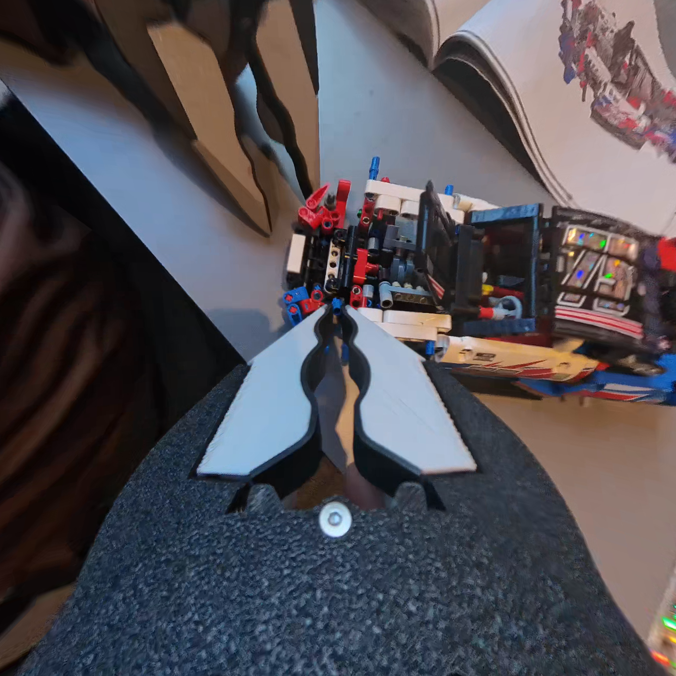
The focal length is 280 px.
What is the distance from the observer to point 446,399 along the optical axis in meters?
0.083

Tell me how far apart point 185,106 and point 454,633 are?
0.204 m

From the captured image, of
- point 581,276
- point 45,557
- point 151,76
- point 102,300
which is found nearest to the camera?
point 151,76

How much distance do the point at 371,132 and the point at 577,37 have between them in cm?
18.5

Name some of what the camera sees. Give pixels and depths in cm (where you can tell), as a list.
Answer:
- small blue pin (336, 305)
- open instruction booklet (549, 92): 22.7 cm
- car (475, 279): 16.2 cm

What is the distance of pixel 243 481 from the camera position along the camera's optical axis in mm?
62

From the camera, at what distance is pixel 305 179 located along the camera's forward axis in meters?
0.185

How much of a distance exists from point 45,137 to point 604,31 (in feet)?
1.555

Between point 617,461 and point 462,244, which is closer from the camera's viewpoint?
point 462,244

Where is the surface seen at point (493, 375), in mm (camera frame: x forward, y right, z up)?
(184, 101, -24)

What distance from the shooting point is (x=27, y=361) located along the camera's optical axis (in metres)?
0.163

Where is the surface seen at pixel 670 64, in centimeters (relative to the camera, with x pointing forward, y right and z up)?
(27.9, 32.7, 26.9)

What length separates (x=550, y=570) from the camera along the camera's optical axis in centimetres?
4.9

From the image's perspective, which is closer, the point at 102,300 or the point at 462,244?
the point at 462,244

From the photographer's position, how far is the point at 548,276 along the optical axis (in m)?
0.151

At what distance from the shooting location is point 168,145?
201mm

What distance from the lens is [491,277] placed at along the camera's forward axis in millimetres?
186

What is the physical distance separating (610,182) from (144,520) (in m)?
0.380
